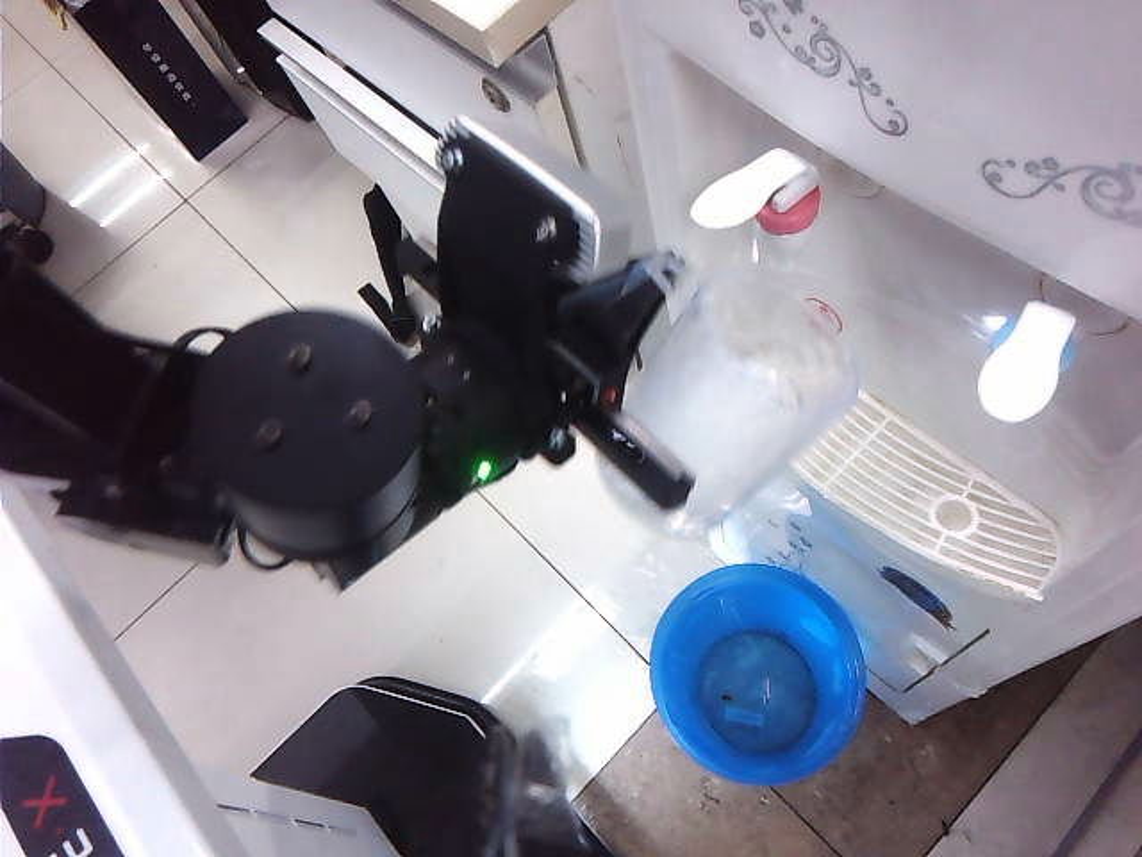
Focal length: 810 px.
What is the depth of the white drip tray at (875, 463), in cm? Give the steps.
Physical size ~ 5.9 cm
Edges: (905, 547), (965, 460)
Apparent size = sqrt((965 - 905)**2 + (547 - 460)**2) = 106 px
Depth = focal length * physical size / apparent size = 810 * 5.9 / 106 = 45.1 cm
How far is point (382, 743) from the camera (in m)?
1.013
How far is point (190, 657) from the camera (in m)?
1.173
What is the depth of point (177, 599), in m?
1.216
